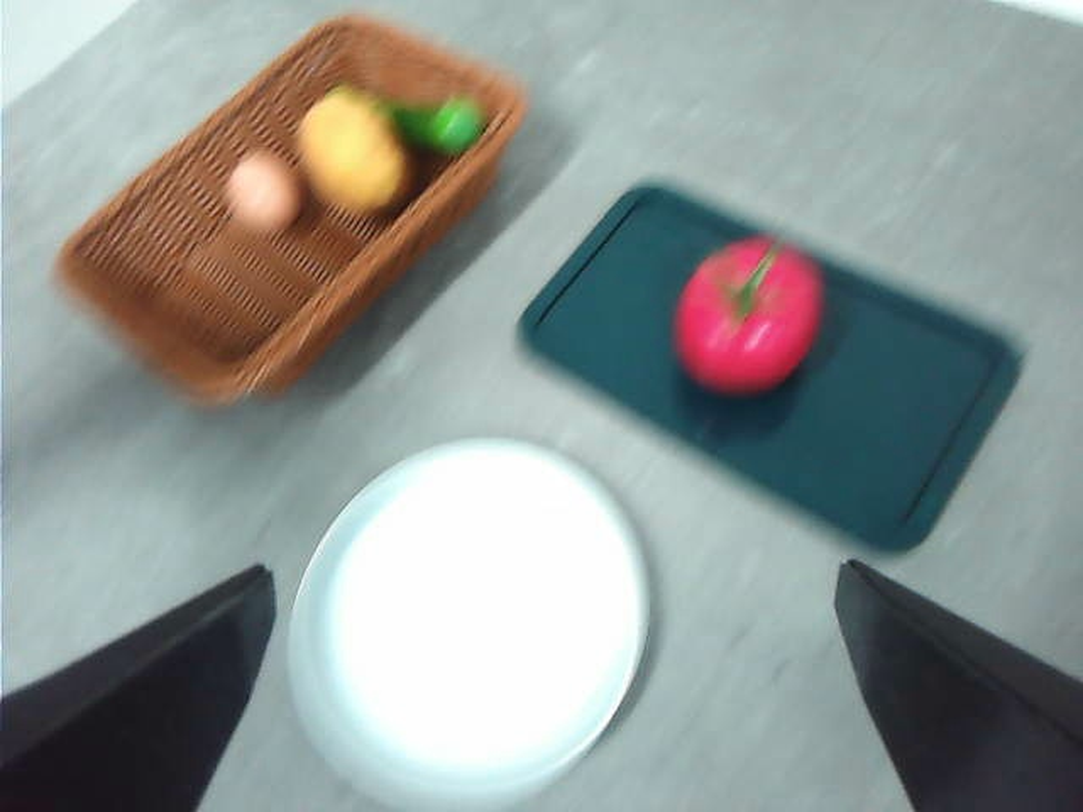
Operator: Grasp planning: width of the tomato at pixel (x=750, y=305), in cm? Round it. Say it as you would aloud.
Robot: eight centimetres
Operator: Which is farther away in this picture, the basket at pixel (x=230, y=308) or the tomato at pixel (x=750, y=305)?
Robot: the basket
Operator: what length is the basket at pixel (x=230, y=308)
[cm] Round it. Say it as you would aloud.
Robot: twenty-eight centimetres
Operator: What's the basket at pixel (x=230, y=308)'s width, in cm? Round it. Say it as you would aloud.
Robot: seventeen centimetres
